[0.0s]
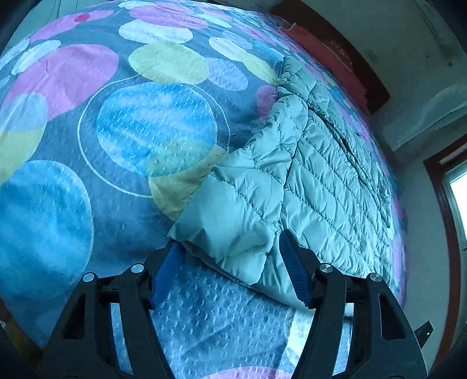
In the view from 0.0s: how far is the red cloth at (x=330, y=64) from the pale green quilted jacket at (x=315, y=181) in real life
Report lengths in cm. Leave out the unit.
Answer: 138.9
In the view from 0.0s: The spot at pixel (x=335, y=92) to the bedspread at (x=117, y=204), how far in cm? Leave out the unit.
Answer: 92.3
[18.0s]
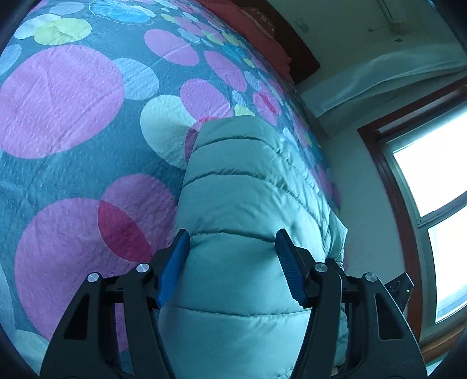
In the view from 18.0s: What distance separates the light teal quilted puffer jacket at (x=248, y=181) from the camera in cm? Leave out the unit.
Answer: 13.7
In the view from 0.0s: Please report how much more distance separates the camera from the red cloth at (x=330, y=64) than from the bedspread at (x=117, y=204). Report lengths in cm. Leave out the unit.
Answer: 89.1
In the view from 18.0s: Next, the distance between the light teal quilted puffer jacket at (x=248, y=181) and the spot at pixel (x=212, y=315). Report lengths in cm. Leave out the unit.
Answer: 9.8
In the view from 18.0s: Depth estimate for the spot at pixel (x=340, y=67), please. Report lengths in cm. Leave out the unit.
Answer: 125.7
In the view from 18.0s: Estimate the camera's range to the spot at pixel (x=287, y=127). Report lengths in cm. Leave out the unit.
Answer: 57.0
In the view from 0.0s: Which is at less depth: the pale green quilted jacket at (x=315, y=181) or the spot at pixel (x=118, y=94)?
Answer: spot at pixel (x=118, y=94)
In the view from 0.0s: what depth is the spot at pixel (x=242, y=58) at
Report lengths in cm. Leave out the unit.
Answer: 26.7
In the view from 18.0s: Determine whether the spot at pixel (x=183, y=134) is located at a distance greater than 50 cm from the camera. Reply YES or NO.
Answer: NO
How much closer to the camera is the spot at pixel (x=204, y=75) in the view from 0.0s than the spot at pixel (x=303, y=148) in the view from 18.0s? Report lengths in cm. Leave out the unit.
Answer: 41.1
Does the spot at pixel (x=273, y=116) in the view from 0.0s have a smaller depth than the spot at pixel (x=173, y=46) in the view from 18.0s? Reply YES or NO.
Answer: YES
